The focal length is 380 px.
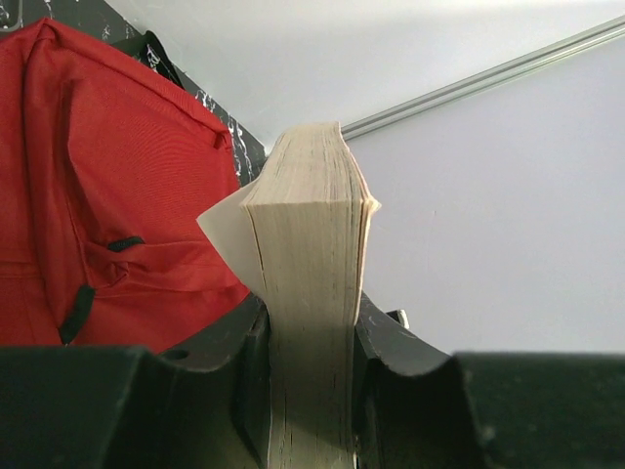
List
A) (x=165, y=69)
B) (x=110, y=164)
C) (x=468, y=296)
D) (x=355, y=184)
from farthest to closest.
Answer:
(x=468, y=296) > (x=165, y=69) > (x=110, y=164) > (x=355, y=184)

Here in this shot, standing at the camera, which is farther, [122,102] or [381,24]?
[381,24]

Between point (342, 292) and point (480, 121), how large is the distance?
87.1cm

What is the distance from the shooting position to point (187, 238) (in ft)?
1.274

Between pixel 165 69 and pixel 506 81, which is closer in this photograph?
pixel 165 69

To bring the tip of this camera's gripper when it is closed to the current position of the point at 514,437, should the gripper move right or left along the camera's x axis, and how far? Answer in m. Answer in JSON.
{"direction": "right", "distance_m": 0.018}

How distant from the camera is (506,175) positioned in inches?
31.62

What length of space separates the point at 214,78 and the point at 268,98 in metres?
0.122

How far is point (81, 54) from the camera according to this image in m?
0.332

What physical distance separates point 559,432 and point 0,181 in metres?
0.351

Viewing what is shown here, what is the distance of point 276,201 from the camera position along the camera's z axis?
9.6 cm

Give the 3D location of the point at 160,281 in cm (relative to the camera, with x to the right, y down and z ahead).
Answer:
(-14.0, 4.0, 34.6)

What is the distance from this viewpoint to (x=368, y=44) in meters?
0.690

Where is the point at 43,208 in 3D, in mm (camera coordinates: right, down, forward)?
(-204, -22, 284)

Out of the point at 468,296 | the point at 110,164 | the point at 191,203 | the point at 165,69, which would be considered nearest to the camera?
the point at 110,164

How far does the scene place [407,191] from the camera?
0.866 metres

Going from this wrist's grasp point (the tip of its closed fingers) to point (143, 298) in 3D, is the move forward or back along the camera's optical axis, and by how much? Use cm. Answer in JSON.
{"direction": "forward", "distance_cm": 17.9}

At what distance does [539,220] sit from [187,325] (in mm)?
711

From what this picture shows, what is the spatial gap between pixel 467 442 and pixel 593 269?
85.8 cm

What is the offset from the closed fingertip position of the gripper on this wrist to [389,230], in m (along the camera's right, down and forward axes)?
(0.172, -0.037, 0.713)

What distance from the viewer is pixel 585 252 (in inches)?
28.59

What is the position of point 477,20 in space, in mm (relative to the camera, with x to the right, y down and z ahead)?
(297, -397, 686)

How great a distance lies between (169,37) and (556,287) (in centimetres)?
81.9

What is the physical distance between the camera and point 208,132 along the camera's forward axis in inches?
19.94

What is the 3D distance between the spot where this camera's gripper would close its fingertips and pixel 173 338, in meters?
0.240

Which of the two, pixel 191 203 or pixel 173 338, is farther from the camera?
pixel 191 203

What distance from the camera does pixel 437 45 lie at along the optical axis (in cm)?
72.8
